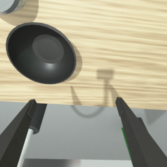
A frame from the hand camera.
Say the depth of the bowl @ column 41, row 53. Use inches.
Approx. 8.3 inches
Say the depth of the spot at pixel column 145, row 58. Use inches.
Approx. 9.0 inches
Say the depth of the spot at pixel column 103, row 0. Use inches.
Approx. 6.1 inches
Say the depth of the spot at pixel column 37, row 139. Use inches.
Approx. 91.9 inches
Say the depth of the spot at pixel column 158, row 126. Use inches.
Approx. 76.5 inches
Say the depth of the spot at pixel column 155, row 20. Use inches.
Approx. 7.0 inches
